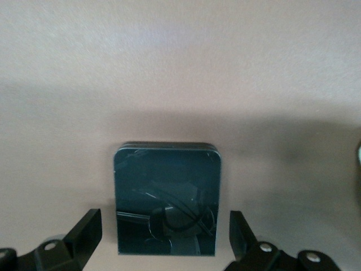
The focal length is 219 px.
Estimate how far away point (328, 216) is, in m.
0.17
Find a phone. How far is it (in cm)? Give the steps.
Position in the image: (166, 198)
Opposite edges: (165, 254), (167, 143)
Size in pixels = sqrt((167 - 165)^2 + (254 - 143)^2) = 111 px
Physical size ≈ 8.3 cm
Distance = focal length * physical size / size in pixels = 219 * 8.3 / 111 = 16.4 cm
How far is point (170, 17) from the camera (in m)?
0.14
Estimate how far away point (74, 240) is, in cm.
11.4
